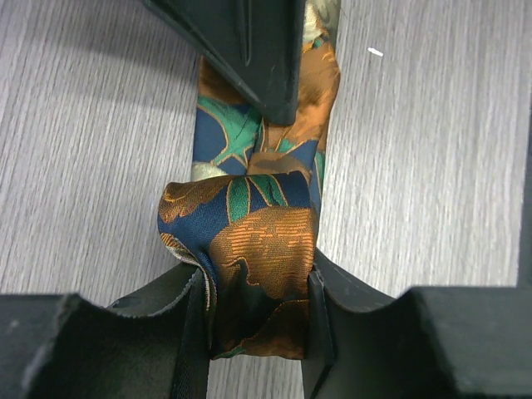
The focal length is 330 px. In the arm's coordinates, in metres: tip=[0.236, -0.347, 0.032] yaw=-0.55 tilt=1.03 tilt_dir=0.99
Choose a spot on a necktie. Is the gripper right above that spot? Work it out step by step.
Necktie: at (241, 222)
Spot straight below the gripper: (259, 241)
Offset right in the picture ≈ -0.007 m
Offset up in the picture ≈ 0.004 m
Picture right, in the arm's axes = (cos(yaw), sin(yaw)) = (cos(-0.55), sin(-0.55)) = (0.853, -0.523)
Picture up, in the arm's axes = (-sin(yaw), cos(yaw)) = (0.523, 0.853)
Move = offset right · picture right + offset up · picture up = -0.007 · (0.853, -0.523) + 0.004 · (0.523, 0.853) = (-0.004, 0.007) m
Goal = tip + move = (0.236, -0.347) + (-0.004, 0.007) = (0.232, -0.340) m
Length of the move = √((-0.004)² + 0.007²) = 0.008 m
Lined up (within 0.02 m)? 0.008 < 0.02, so yes
